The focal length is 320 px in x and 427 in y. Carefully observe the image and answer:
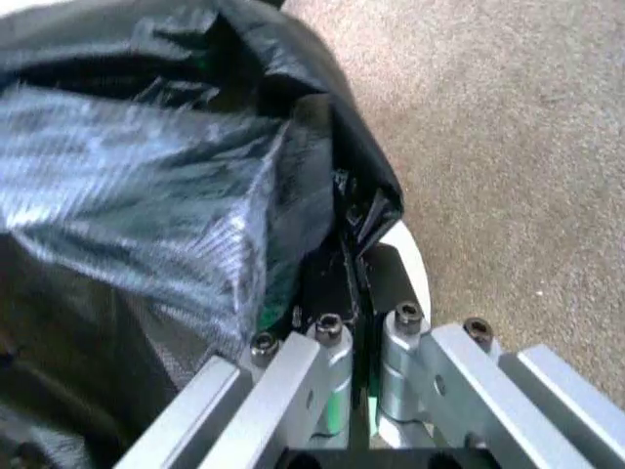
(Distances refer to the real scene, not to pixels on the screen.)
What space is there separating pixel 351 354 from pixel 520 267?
257 mm

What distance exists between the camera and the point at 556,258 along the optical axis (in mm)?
263

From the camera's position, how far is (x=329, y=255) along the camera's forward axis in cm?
11.6

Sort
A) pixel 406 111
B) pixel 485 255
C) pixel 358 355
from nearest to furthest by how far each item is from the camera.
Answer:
pixel 358 355, pixel 485 255, pixel 406 111

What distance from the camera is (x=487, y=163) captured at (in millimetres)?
303

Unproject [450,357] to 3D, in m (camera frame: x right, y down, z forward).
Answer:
(0.032, 0.021, 0.072)

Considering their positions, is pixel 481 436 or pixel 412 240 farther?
pixel 412 240

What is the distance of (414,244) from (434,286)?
1.44 inches

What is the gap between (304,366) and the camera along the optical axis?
74mm

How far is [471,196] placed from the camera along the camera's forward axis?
309mm

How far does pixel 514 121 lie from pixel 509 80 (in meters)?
0.032

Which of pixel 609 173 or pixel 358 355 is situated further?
pixel 609 173

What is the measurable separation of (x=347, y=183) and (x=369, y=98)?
0.311 m

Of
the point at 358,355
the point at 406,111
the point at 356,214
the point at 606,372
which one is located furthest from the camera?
the point at 406,111

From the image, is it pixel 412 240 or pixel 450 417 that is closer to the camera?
pixel 450 417

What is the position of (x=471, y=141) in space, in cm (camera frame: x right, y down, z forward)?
(16.2, -7.2, 31.5)

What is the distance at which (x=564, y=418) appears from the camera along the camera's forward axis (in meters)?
0.064

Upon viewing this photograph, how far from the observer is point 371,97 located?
39.8 cm

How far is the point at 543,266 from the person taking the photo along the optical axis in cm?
26.7

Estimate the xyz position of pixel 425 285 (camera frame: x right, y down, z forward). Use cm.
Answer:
(11.4, 3.5, 31.1)

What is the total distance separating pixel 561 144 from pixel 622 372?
0.462 feet

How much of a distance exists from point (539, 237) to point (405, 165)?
0.452 feet

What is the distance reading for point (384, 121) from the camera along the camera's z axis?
38.0cm
